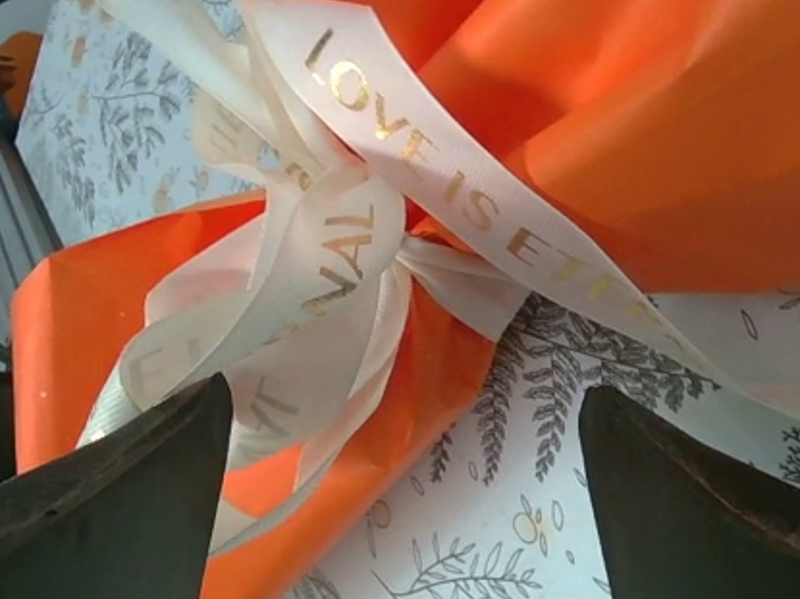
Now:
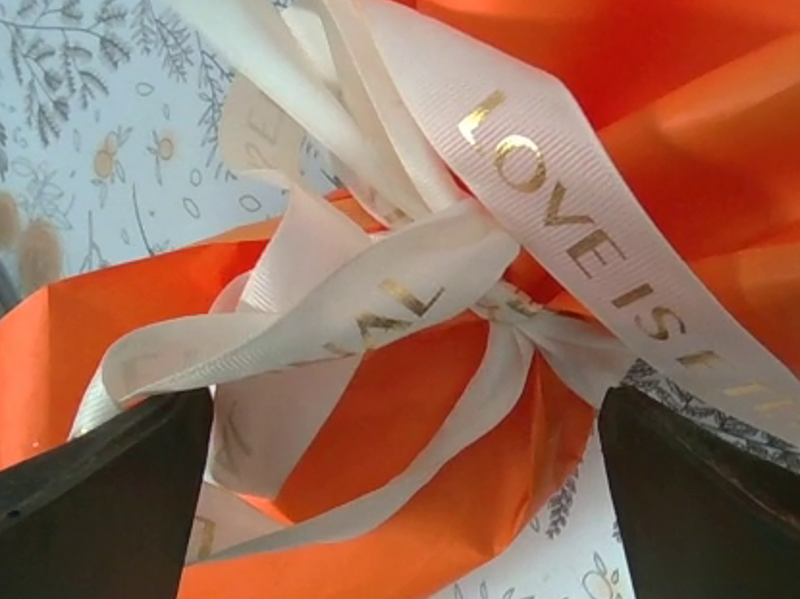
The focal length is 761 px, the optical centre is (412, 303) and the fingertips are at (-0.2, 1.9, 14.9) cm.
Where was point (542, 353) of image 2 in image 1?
[418, 279]
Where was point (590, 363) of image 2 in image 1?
[471, 290]
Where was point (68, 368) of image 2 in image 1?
[67, 332]
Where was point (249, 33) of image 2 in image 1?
[196, 48]
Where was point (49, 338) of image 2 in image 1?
[51, 305]
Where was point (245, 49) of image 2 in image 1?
[195, 62]
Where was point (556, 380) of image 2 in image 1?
[435, 305]
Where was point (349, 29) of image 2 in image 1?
[248, 19]
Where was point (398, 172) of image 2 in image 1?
[290, 130]
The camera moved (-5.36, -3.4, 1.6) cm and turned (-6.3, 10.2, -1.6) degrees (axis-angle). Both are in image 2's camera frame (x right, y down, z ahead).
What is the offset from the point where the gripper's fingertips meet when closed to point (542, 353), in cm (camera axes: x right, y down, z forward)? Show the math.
Same point in image 1: (418, 279)
Lens distortion: small
With the camera's turn undone = (418, 279) rotated by (6.3, -10.2, 1.6) degrees = (282, 192)
Shift in x = 282 - 542 = -260 px
Pixels from centre = 282 - 412 = -130 px
Depth = (focal length * move right - pixels from centre * move ahead) / shift = (761 * (-5.36) - (-130) * 1.6) / (-260) = (-4078.96 - (-208)) / (-260) = -3870.96 / (-260) = 14.9 cm
Right of the camera = (x - centre x) * depth / focal length = (542 - 412) * 14.9 / 761 = 2.5 cm
Down from the camera = (y - centre y) * depth / focal length = (353 - 303) * 14.9 / 761 = 1.0 cm
Offset = (right, down, depth) - fingertips = (2.5, 1.0, 14.9) - (-0.2, 1.9, 14.9) = (2.7, -0.9, 0.0) cm
If I closed now, would that point be between the fingertips? maybe
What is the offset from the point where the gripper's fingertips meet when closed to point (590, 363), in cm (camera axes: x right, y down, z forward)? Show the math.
Same point in image 1: (471, 290)
Lens distortion: small
With the camera's turn undone = (471, 290) rotated by (6.3, -10.2, 1.6) degrees = (336, 205)
Shift in x = 336 - 590 = -254 px
Pixels from centre = 336 - 412 = -76 px
Depth = (focal length * move right - pixels from centre * move ahead) / shift = (761 * (-5.36) - (-76) * 1.6) / (-254) = (-4078.96 - (-121.6)) / (-254) = -3957.36 / (-254) = 15.6 cm
Right of the camera = (x - centre x) * depth / focal length = (590 - 412) * 15.6 / 761 = 3.6 cm
Down from the camera = (y - centre y) * depth / focal length = (363 - 303) * 15.6 / 761 = 1.2 cm
Offset = (right, down, depth) - fingertips = (3.6, 1.2, 15.6) - (-0.2, 1.9, 14.9) = (3.8, -0.7, 0.7) cm
If I closed now, would that point be between the fingertips? maybe
